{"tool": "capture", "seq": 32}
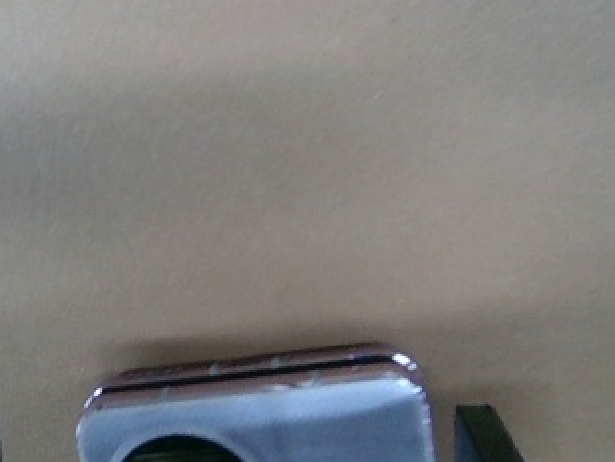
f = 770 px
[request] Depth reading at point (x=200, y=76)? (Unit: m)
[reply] 0.154 m
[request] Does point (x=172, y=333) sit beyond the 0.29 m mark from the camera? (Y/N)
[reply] N
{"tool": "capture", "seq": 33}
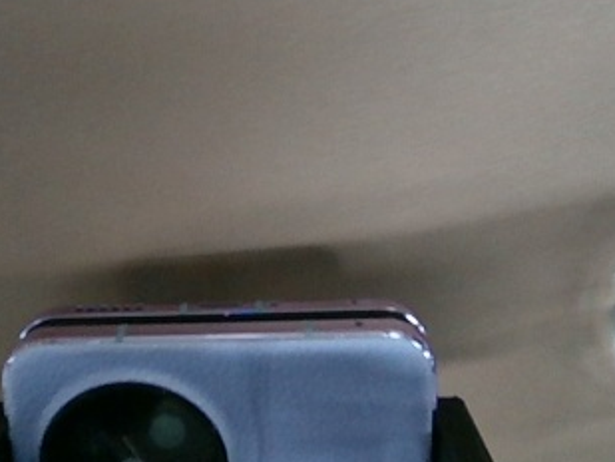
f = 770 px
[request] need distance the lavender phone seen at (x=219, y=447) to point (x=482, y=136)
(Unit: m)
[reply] 0.075 m
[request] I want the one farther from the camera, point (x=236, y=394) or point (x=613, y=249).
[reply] point (x=613, y=249)
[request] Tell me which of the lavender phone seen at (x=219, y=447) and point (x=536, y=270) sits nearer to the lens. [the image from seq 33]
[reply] the lavender phone seen at (x=219, y=447)
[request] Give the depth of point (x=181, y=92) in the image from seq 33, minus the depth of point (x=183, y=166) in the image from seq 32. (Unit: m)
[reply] -0.024 m
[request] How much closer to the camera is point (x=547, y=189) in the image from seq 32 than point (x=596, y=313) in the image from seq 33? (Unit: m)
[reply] 0.024 m
